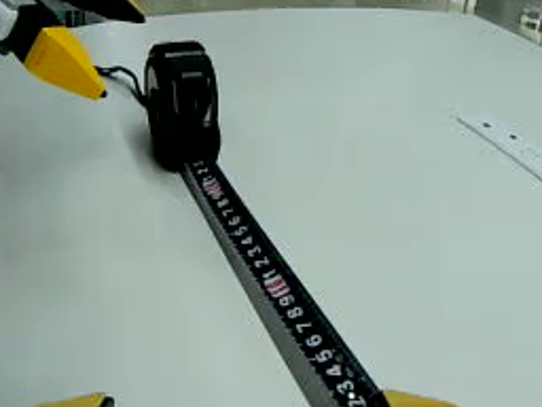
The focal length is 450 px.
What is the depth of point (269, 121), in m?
0.41
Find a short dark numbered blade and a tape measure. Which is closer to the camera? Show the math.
Short dark numbered blade: at (337, 388), depth ~ 19.0 cm
Tape measure: at (178, 81), depth ~ 31.0 cm
Compare the depths: 19.0 < 31.0
Closer to the camera: short dark numbered blade
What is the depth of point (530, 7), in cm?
446.9
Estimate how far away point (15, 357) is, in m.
0.20
